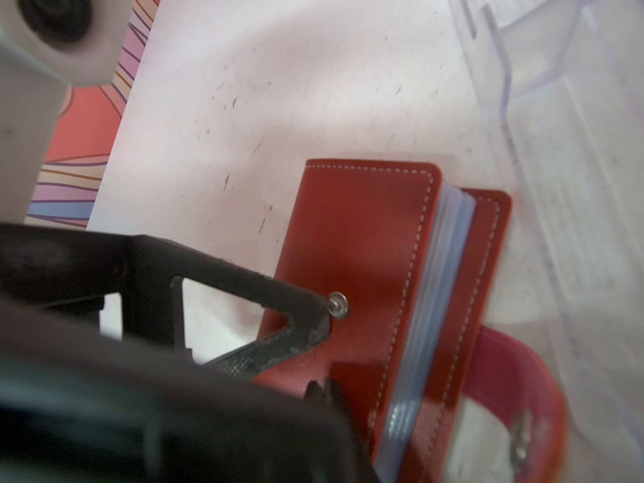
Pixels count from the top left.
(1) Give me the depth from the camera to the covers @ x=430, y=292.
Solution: ~3.4 inches
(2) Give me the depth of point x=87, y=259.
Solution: ~3.4 inches
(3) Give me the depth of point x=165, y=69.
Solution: ~12.9 inches
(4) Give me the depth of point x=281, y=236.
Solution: ~5.9 inches
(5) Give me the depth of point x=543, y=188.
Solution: ~3.4 inches
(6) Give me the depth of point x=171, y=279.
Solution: ~4.0 inches
